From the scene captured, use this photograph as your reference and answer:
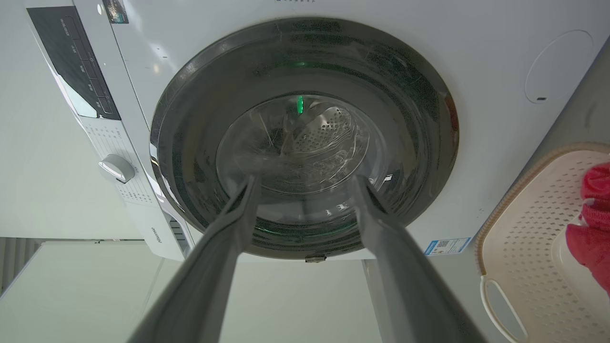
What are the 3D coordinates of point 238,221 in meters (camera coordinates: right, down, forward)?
(-0.024, 0.020, 0.090)

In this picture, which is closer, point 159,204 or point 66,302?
point 159,204

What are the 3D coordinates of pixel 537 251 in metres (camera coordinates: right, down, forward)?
(0.457, 0.164, 0.437)

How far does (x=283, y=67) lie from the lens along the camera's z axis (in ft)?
0.928

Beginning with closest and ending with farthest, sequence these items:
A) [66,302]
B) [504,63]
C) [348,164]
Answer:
[504,63], [348,164], [66,302]

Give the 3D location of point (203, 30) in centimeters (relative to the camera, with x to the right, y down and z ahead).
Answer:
(-12.3, -17.0, 29.0)

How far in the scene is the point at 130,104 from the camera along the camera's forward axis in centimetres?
34.7

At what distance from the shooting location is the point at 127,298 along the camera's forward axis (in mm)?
1041

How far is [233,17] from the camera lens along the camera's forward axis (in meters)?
0.283

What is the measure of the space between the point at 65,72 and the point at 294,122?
343mm

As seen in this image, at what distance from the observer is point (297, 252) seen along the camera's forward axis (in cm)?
54.5

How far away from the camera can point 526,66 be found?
0.348m

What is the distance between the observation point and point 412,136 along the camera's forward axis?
0.365 meters

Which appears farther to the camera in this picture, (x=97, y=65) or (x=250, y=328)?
(x=250, y=328)

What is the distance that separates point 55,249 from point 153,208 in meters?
1.274

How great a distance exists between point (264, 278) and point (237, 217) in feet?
4.330

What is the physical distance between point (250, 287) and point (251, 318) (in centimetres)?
15.1

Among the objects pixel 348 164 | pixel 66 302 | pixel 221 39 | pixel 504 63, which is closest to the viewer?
pixel 221 39

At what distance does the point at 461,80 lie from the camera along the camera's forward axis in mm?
351

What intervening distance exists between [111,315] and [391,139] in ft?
4.399

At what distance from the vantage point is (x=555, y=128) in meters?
0.426

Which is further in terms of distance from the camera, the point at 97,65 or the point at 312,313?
the point at 312,313

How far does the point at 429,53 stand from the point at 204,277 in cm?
37.9
